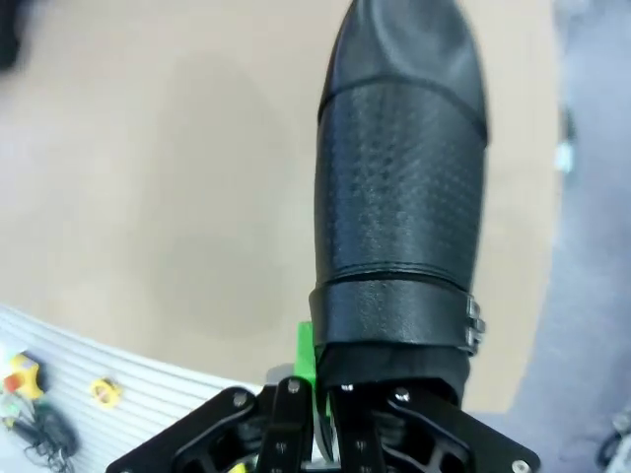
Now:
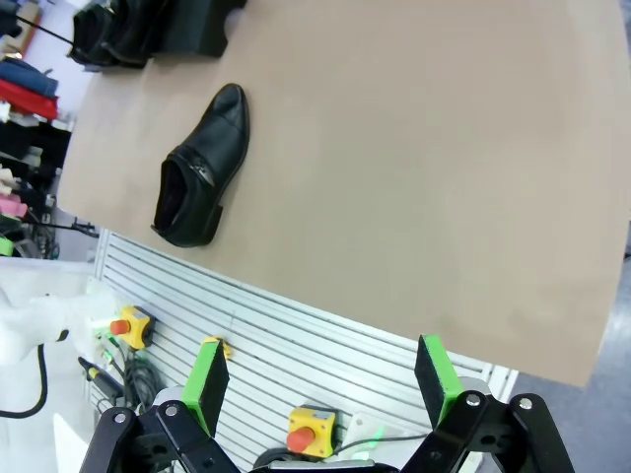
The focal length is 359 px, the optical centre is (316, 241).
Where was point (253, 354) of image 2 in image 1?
[143, 391]
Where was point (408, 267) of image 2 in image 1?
[274, 316]
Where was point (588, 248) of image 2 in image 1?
[504, 268]
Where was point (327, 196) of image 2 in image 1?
[162, 236]
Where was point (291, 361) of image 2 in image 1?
[182, 395]
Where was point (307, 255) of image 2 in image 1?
[155, 310]
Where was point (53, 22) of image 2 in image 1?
out of view
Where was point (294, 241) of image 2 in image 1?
[137, 295]
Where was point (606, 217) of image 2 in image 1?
[529, 225]
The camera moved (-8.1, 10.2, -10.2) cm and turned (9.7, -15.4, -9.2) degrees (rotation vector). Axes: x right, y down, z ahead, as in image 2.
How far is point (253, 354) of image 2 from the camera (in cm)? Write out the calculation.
In image 1: (143, 391)
Lens distortion: too large to triangulate
Estimated depth ≈ 67.6 cm
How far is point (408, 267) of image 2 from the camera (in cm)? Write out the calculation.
In image 1: (274, 316)
Lens distortion: small
With the camera's turn undone = (274, 316) rotated by (-9.7, 15.4, 9.2) degrees = (354, 382)
Shift in y = 382 − 267 = 115 px
Pixels from centre = 382 − 241 = 141 px
Depth = (focal length × move down − pixels from centre × move ahead) / shift = (359 × 10.2 − 141 × (-10.2)) / 115 = (3661.8 − (-1438.2)) / 115 = 5100 / 115 = 44.3 cm
